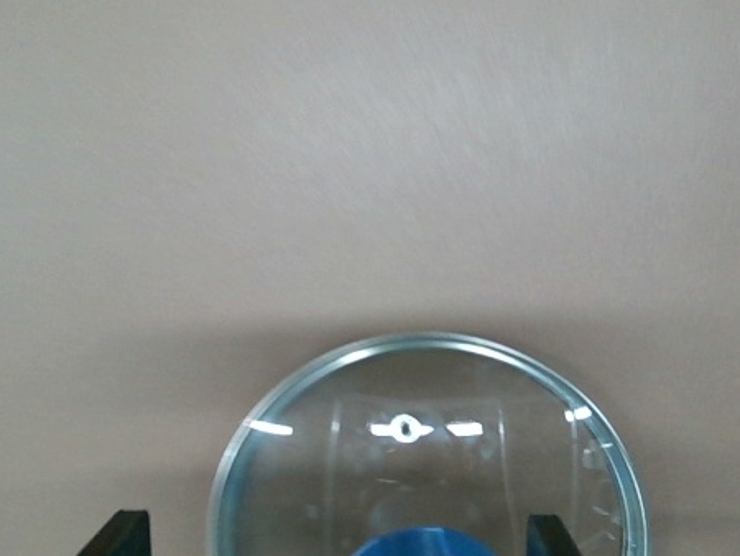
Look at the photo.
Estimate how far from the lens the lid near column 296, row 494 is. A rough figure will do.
0.25 metres
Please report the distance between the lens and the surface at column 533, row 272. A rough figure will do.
0.24 metres
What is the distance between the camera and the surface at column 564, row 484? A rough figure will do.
0.24 metres
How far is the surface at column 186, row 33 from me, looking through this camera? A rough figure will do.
0.24 metres
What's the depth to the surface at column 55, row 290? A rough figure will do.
0.25 metres
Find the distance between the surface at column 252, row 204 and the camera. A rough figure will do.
0.24 metres
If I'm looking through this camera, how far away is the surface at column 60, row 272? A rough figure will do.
0.25 metres
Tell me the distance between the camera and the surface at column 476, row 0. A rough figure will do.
0.23 metres
